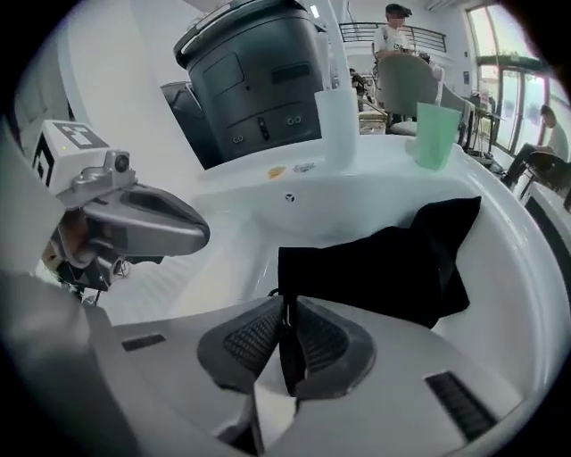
Q1. Need depth of point column 302, row 195 from the camera.
A1. 22.3 cm.

Q2. What distance separates point column 189, row 186 from point column 235, row 291?
A2. Looks like 37.7 cm.

Q3. Say whether point column 219, row 152 sits closer to the lens than point column 235, row 291 does.
A3. No

